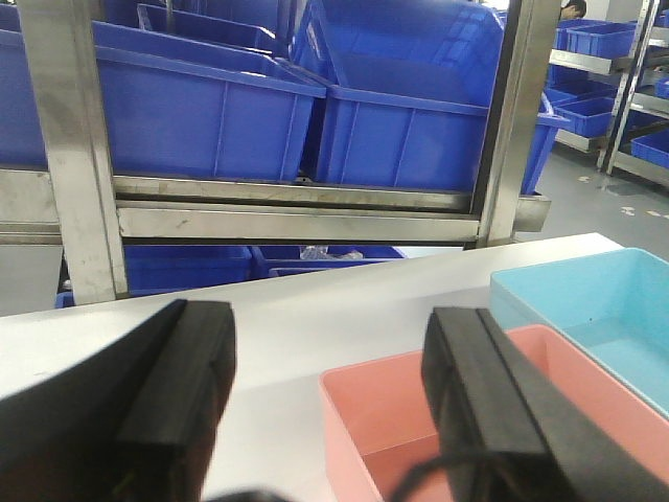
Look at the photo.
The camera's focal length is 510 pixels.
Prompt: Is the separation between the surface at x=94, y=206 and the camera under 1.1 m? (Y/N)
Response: Y.

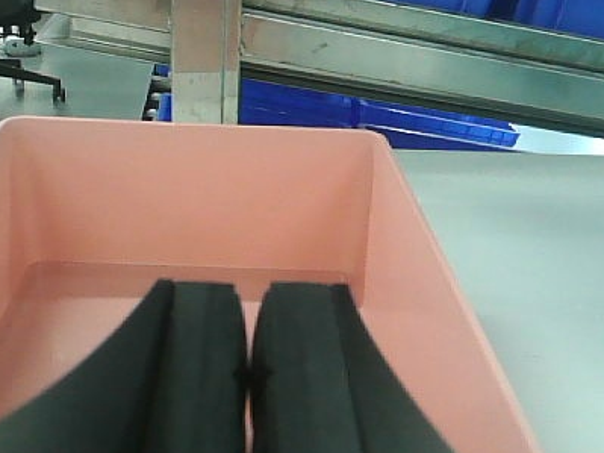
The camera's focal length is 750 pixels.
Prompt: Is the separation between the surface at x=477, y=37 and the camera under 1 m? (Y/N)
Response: Y.

